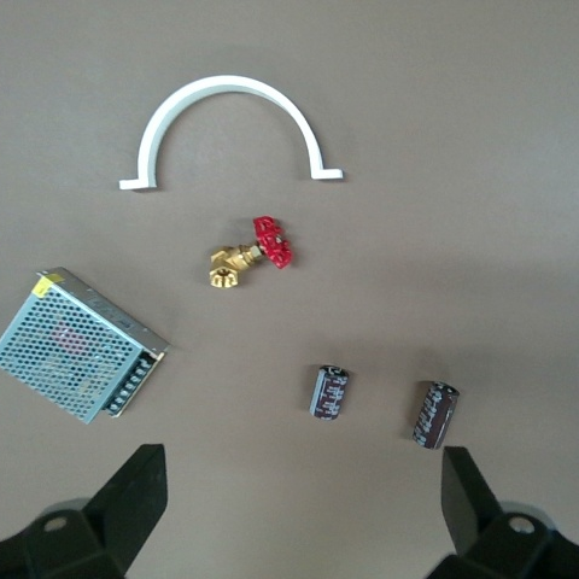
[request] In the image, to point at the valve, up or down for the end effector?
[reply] Up.
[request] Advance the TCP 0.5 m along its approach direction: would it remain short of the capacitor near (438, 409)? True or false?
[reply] False.
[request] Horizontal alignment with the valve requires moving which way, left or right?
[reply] Left.
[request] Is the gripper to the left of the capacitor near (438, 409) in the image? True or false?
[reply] True.
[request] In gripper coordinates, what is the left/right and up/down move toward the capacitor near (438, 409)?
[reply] 0.113 m to the right, 0.076 m down.
